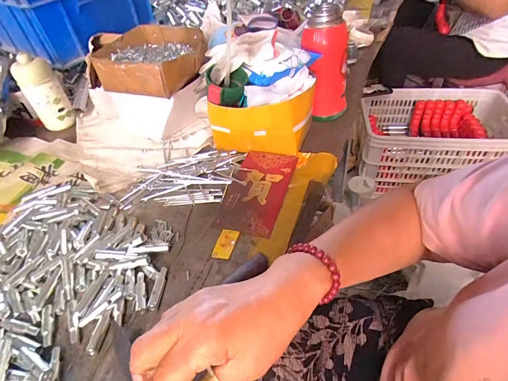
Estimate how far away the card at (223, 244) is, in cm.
39.5
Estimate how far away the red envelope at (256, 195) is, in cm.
46.3
